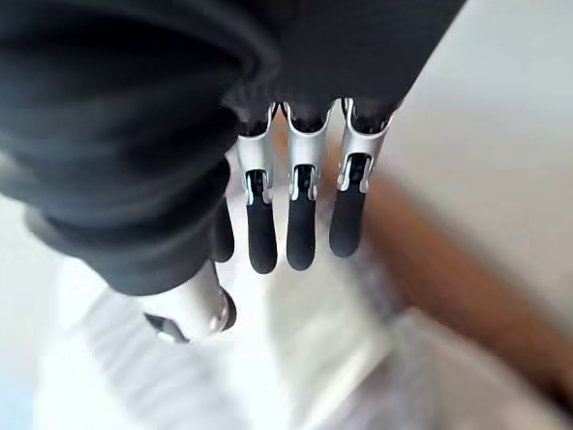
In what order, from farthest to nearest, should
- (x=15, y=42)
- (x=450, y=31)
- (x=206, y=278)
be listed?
(x=450, y=31)
(x=206, y=278)
(x=15, y=42)

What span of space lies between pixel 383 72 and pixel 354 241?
9.8cm

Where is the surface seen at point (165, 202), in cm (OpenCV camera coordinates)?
(-2.7, -0.3, 6.7)

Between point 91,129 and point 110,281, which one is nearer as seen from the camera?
point 91,129

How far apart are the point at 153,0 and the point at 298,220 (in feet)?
0.416

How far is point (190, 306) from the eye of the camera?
0.322 feet

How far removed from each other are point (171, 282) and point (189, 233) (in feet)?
0.059

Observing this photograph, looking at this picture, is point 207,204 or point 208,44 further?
point 207,204

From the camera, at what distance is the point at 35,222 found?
2.57 inches

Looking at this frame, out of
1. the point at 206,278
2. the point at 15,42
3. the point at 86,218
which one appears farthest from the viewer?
the point at 206,278

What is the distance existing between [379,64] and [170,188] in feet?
0.180

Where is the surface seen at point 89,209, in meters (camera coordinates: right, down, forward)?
(-0.041, -0.001, 0.061)

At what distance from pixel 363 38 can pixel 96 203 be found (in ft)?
0.210

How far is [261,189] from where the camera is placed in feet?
0.478

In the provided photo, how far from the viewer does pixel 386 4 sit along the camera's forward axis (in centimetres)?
5.9

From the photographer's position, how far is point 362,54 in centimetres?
7.0

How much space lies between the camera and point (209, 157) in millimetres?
68

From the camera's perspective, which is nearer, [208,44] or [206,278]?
[208,44]

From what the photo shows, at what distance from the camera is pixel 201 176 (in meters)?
0.072

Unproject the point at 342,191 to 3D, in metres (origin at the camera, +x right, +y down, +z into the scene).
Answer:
(0.026, -0.011, 0.145)

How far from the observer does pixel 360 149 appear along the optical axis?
126 mm

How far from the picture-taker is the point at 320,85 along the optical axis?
0.078 metres

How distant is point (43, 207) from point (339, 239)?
5.03 inches
